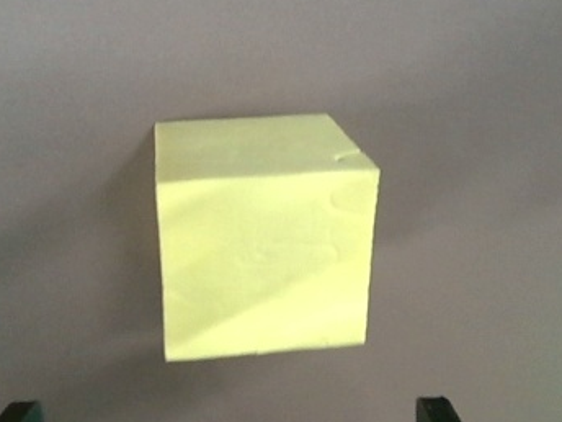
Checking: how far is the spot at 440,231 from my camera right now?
The distance from the camera to the spot at 440,231 is 261 millimeters.
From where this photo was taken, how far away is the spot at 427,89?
From the viewpoint of this photo, the spot at 427,89 is 235 millimeters away.
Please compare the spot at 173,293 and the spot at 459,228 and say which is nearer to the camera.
Between the spot at 173,293 and the spot at 459,228, the one more in the foreground is the spot at 173,293.
